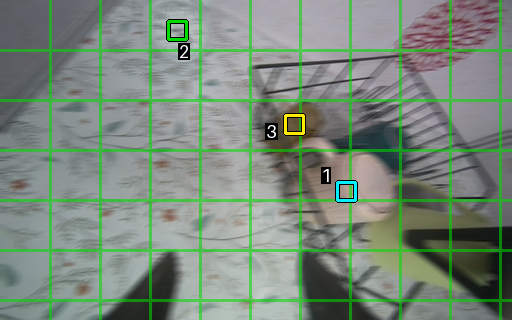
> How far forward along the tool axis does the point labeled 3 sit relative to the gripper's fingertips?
0.193 meters from the fingertips.
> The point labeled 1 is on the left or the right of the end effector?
Looks like right.
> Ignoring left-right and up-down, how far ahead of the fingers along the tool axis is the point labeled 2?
Estimated 0.280 meters.
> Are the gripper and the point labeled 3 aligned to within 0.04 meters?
No
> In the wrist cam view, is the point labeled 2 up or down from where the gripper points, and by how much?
Moving 0.130 meters up aligns it.
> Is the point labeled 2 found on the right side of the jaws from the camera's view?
No
